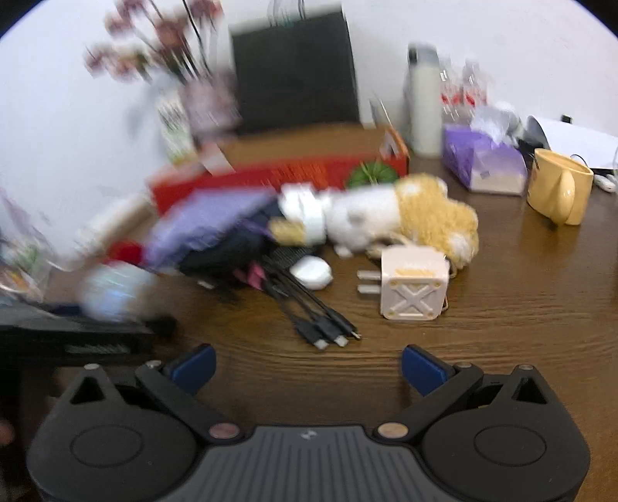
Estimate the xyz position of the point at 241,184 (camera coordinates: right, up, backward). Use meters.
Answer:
(-0.076, 0.104, -0.300)

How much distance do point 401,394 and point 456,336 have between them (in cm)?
5.7

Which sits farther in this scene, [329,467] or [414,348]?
[414,348]

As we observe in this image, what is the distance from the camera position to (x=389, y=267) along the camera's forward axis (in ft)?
0.56

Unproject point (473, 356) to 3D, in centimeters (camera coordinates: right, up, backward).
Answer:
(10.0, -4.8, -15.2)

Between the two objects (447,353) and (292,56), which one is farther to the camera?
(292,56)

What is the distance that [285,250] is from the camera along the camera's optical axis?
23.2 cm

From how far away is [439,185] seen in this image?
0.738 feet

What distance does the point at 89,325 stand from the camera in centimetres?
12.9

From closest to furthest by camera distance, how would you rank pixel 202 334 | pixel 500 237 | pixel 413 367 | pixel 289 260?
pixel 413 367
pixel 202 334
pixel 289 260
pixel 500 237

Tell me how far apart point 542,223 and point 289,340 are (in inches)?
12.78

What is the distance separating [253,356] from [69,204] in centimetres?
133.9

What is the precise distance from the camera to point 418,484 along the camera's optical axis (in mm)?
39

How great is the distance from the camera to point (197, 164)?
16.73 inches

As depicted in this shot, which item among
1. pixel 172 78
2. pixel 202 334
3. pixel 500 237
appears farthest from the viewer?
pixel 172 78

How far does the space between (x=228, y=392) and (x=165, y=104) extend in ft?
2.25

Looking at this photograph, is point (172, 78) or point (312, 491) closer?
point (312, 491)

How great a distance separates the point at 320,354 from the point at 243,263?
8.4cm

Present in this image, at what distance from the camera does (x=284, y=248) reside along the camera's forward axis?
23.3 centimetres

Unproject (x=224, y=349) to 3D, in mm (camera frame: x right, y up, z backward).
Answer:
(-58, -48, -184)

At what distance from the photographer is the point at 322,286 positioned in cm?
21.7

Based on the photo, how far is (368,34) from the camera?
448 millimetres

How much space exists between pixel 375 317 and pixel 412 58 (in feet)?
1.57
